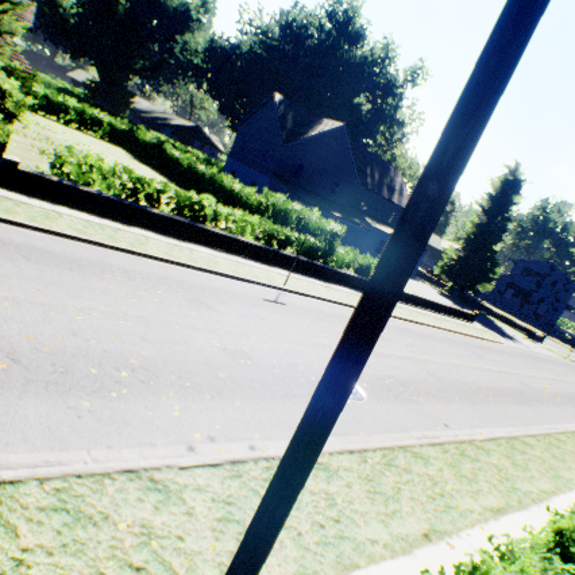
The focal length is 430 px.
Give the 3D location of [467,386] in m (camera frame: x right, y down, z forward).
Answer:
(6.52, 3.57, 15.09)

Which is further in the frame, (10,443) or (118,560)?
(10,443)

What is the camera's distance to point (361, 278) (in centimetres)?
2403

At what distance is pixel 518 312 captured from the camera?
5828 centimetres

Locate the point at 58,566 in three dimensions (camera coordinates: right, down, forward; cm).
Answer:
(-195, 240, 388)

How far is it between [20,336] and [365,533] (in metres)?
5.90

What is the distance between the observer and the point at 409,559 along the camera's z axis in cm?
559

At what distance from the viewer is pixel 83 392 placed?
6384 millimetres

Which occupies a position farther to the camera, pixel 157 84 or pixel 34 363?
pixel 157 84

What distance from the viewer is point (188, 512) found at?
4940 mm

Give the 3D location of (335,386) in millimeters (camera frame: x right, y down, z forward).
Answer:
(310, 625, 2705)

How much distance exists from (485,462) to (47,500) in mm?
8612

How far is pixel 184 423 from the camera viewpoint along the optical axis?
6633 mm

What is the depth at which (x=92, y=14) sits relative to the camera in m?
73.3

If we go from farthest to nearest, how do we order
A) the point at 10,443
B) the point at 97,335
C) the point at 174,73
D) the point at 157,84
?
1. the point at 157,84
2. the point at 174,73
3. the point at 97,335
4. the point at 10,443

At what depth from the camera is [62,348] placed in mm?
7183

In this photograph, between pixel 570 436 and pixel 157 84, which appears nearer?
pixel 570 436

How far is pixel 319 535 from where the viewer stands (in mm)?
5373

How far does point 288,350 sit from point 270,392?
2.59 meters

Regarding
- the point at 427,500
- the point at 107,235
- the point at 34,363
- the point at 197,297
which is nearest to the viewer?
the point at 34,363

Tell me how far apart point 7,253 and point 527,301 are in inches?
2655

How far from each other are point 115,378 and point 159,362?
108 cm

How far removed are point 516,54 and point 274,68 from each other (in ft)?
186
